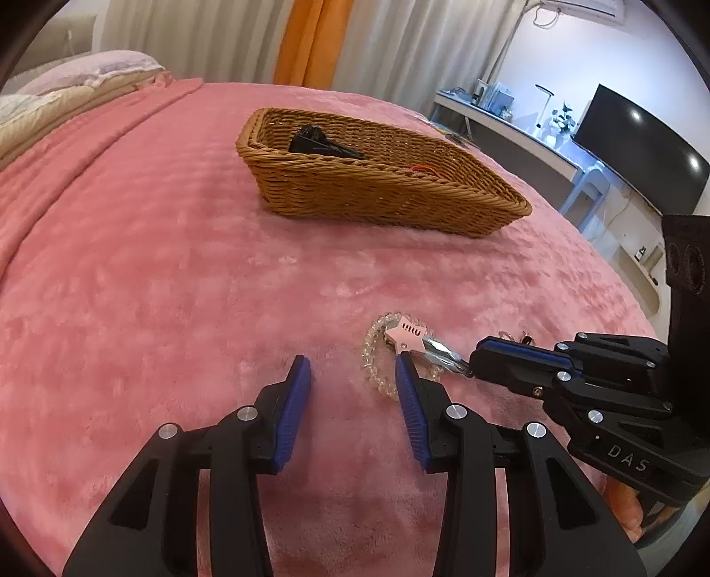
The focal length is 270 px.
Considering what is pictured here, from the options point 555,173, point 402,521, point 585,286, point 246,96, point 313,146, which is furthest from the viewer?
point 555,173

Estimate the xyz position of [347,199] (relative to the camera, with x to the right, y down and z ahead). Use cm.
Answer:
(-0.6, -7.2, 20.1)

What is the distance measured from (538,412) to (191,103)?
2.842 ft

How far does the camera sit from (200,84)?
2.399 ft

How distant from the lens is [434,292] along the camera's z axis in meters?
0.191

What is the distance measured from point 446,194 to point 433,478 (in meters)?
0.187

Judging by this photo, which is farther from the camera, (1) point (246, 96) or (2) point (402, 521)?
(1) point (246, 96)

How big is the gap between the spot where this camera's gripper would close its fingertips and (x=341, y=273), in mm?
69

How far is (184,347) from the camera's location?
0.113 metres

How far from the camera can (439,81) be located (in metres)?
1.642

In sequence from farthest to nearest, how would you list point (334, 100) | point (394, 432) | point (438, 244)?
point (334, 100)
point (438, 244)
point (394, 432)

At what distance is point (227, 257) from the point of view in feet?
0.529

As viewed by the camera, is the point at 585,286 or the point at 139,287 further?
the point at 585,286

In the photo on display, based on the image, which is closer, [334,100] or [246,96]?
[246,96]

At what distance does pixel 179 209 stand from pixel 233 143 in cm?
18.0

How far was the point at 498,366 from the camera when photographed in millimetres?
116

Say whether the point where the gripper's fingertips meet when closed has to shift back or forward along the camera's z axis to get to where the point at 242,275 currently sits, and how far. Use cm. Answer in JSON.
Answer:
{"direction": "forward", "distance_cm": 2.4}

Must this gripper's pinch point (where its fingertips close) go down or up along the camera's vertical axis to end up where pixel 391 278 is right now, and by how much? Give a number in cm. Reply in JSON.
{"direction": "up", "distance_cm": 4.6}

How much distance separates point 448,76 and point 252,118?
2.308 m

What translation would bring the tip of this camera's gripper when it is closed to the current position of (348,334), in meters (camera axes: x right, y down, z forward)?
(-0.004, -0.013, 0.016)

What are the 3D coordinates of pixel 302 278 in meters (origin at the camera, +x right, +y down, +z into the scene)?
(-0.032, -0.010, 0.167)

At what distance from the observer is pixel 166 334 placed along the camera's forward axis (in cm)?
11.4

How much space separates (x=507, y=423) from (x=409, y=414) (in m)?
0.086

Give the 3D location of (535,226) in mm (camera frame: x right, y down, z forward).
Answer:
(316, -119, 393)

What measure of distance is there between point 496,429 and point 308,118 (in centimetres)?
34.2

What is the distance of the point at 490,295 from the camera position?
20.9 centimetres

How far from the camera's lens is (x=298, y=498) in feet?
0.272
